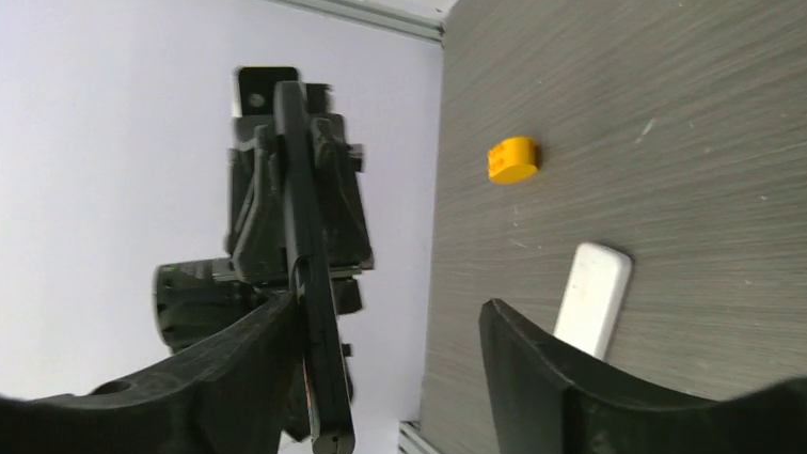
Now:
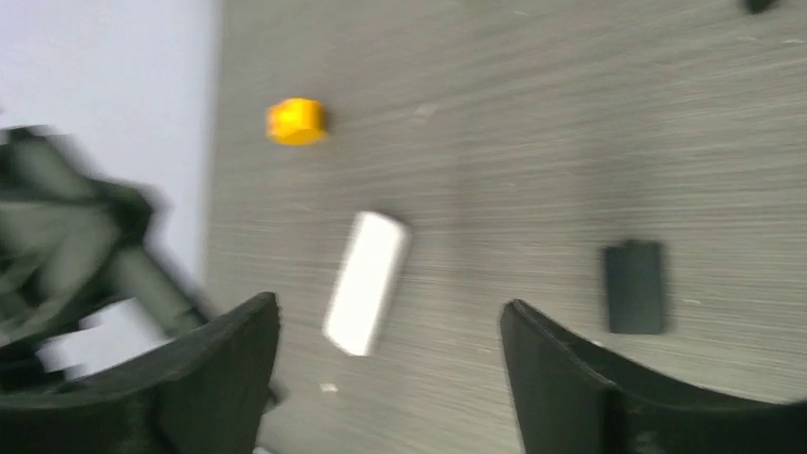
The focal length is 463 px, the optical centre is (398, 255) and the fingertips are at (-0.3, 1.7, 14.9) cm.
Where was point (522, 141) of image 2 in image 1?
[777, 143]
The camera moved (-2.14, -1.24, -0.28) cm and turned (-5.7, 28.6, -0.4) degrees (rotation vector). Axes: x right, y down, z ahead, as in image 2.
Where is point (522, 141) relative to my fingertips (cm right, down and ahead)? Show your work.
Same point in image 1: (777, 143)
Lens distortion: small, but the parallax is too slight for a reliable depth
Estimated depth: about 34.9 cm
Right of the camera = (x - centre x) * depth / focal length = (522 - 398) * 34.9 / 463 = 9.3 cm
Down from the camera = (y - centre y) * depth / focal length = (141 - 255) * 34.9 / 463 = -8.6 cm
From the fingertips = (right, down, depth) - fingertips = (9.3, -8.6, 34.9) - (-0.3, 1.7, 14.9) = (9.6, -10.3, 20.0) cm
Between the fingers? no
